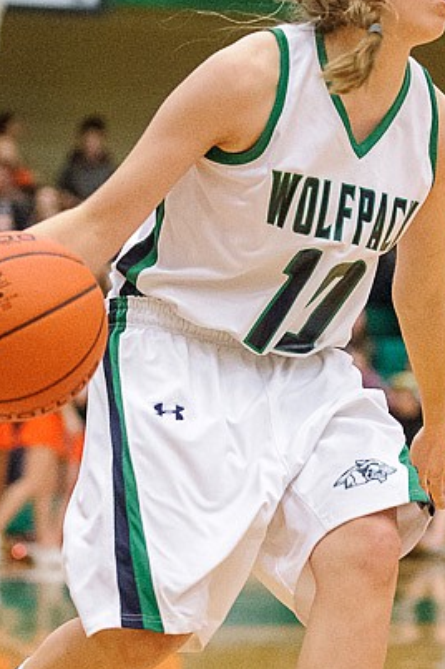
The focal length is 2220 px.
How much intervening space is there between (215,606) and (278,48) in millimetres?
925

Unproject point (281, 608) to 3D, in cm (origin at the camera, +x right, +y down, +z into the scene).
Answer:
(29, 133, 1075)

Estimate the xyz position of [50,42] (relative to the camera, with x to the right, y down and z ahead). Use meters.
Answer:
(-1.53, -2.60, 19.92)

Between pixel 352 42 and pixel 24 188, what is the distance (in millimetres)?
11448

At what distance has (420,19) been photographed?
12.1 ft

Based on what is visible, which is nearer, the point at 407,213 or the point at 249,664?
the point at 407,213

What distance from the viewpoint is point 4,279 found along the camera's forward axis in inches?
134

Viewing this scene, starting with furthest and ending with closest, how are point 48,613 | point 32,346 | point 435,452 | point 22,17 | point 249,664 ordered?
point 22,17 → point 48,613 → point 249,664 → point 435,452 → point 32,346

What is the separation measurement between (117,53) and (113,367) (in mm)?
16830

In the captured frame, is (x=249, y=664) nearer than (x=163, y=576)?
No

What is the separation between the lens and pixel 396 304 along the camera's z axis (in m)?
3.95

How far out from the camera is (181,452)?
3602 mm

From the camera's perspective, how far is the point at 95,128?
53.7ft

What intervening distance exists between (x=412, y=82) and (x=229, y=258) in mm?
441

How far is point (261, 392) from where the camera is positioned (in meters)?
3.73

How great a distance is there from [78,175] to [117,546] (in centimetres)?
1264

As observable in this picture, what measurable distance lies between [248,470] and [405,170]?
0.59 meters

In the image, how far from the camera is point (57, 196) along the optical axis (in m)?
14.0

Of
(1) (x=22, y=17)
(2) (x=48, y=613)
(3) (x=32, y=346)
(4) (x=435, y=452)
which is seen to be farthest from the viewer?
(1) (x=22, y=17)

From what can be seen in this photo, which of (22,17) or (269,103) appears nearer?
(269,103)

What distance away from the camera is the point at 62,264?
11.4 feet

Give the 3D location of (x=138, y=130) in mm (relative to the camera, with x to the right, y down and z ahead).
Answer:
(-768, -1869, 20435)

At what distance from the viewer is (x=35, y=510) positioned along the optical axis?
41.5ft
